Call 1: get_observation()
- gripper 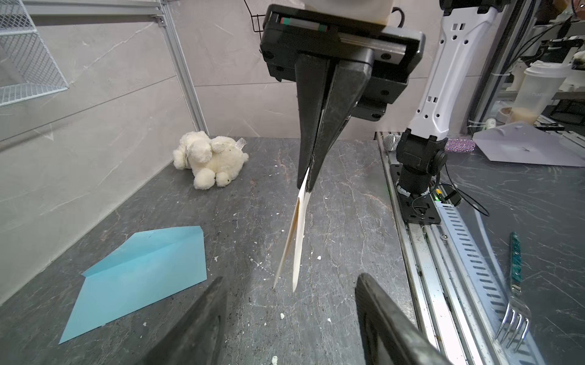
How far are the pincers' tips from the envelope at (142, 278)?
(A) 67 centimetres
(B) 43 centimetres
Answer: B
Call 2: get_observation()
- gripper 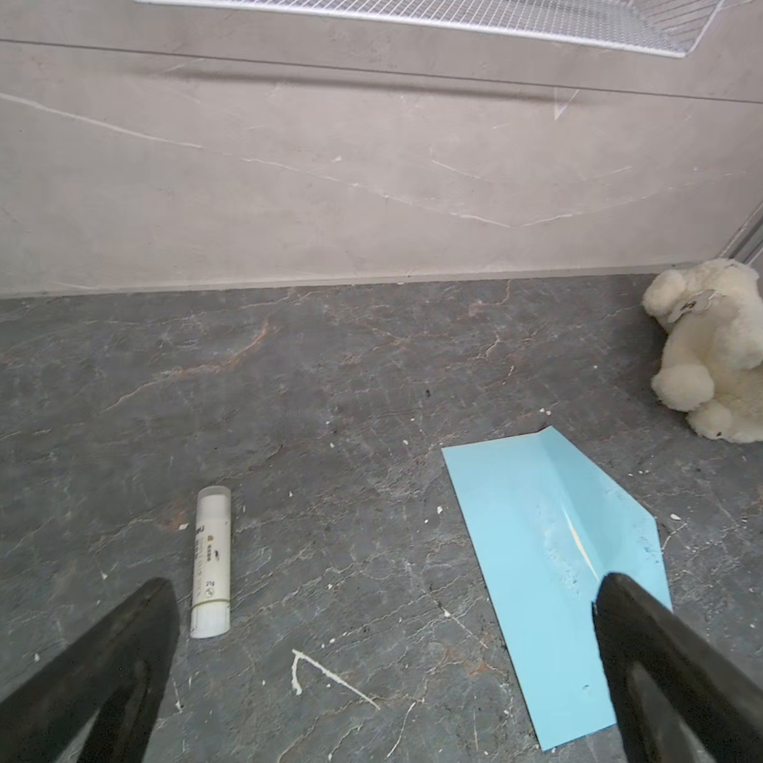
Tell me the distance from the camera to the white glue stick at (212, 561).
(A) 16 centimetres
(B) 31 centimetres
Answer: B
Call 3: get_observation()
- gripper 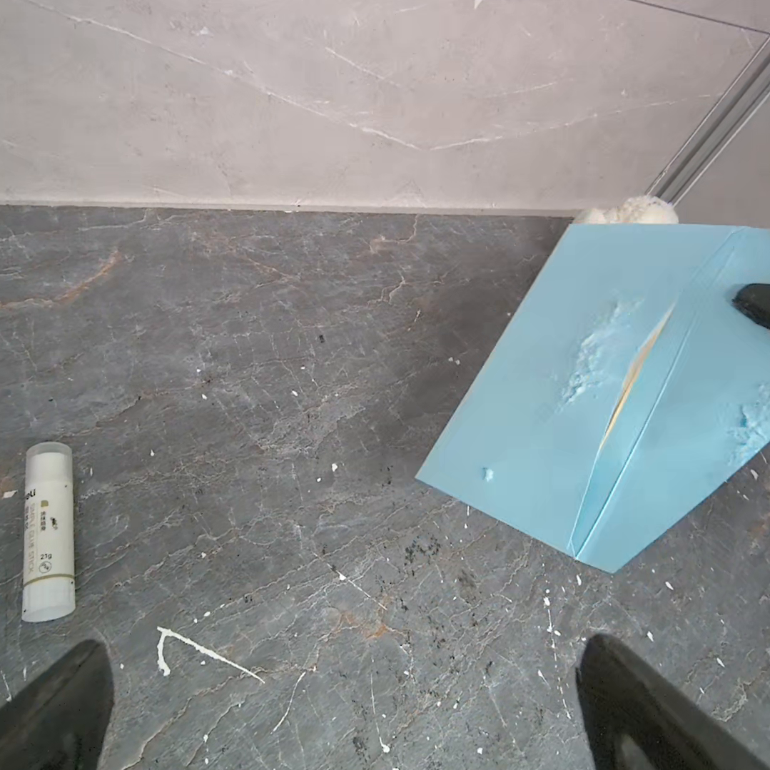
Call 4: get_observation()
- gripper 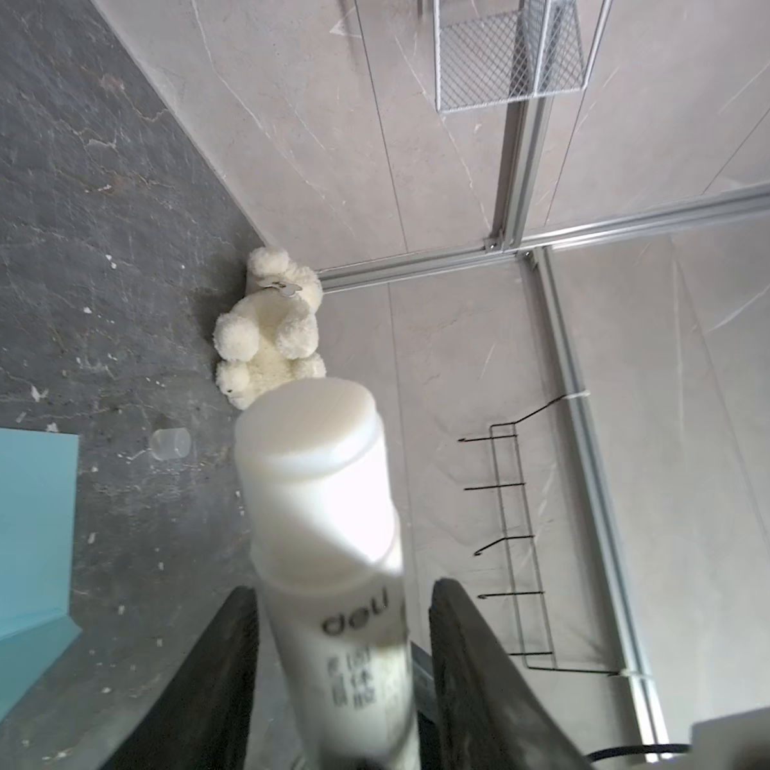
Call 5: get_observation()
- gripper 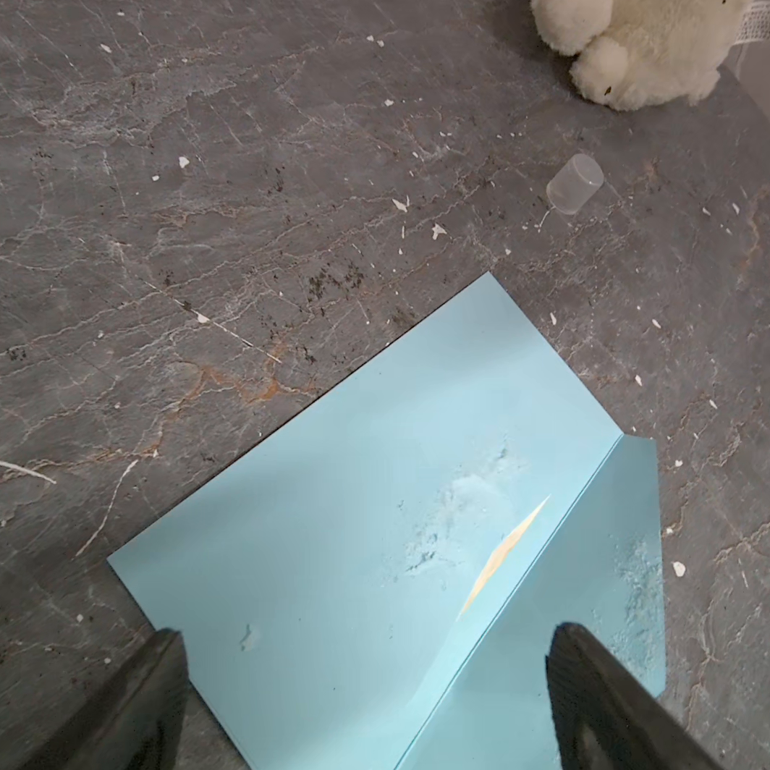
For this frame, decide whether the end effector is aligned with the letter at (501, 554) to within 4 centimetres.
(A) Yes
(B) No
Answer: B
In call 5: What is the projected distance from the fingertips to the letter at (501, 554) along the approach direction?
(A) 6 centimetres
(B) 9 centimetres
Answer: B
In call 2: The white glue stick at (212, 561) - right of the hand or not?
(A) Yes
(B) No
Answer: B
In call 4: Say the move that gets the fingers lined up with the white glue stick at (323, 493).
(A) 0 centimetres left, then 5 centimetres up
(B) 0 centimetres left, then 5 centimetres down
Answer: A
